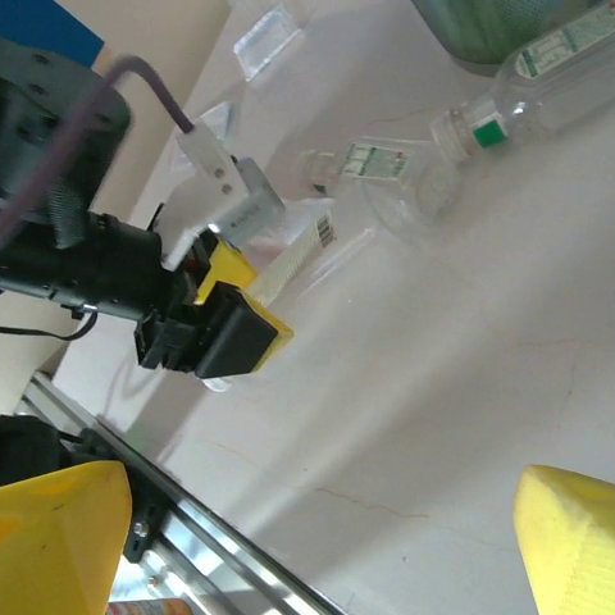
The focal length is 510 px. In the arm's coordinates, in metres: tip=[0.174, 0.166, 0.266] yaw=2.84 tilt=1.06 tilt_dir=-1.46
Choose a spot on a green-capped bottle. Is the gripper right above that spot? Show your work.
Green-capped bottle: pixel (561, 71)
Spot straight below the gripper: (585, 536)
Error right in the image ~ 0.054 m, after correcting for the viewing angle (in raw pixels, the point is left of the landing spot)
Error up in the image ~ 0.284 m
Image right, in the arm's axes = (cos(yaw), sin(yaw)) = (cos(2.84), sin(2.84)) = (-0.955, 0.297)
Image up, in the arm's axes = (-sin(yaw), cos(yaw)) = (-0.297, -0.955)
Move = error right * image right + error up * image up = 0.054 * (-0.955, 0.297) + 0.284 * (-0.297, -0.955) = (-0.136, -0.255) m
New position = tip + move = (0.174, 0.166) + (-0.136, -0.255) = (0.038, -0.089) m
Distance to move = sqrt((-0.136)**2 + (-0.255)**2) = 0.289 m
Lined up (within 0.02 m)? 0.289 >= 0.02, so no
